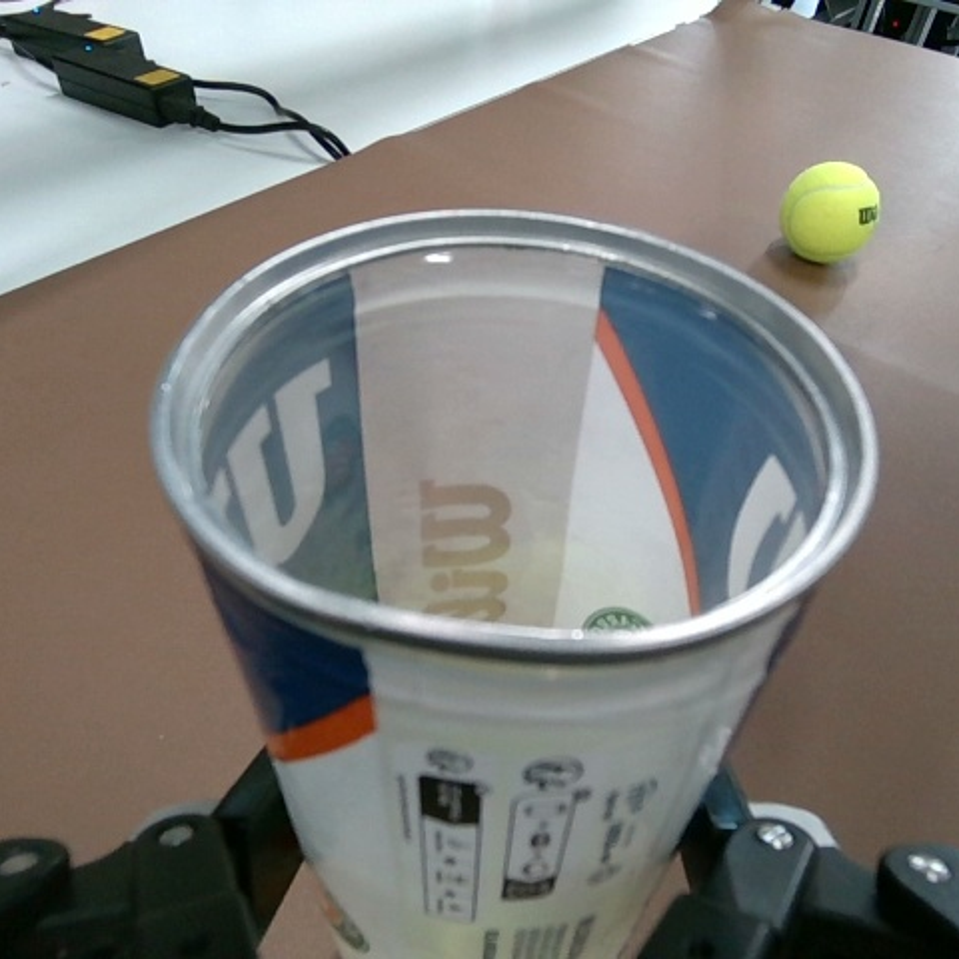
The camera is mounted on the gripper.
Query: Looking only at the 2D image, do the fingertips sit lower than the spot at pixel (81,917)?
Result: no
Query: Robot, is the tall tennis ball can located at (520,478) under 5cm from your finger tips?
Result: no
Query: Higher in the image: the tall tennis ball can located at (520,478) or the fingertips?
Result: the tall tennis ball can located at (520,478)
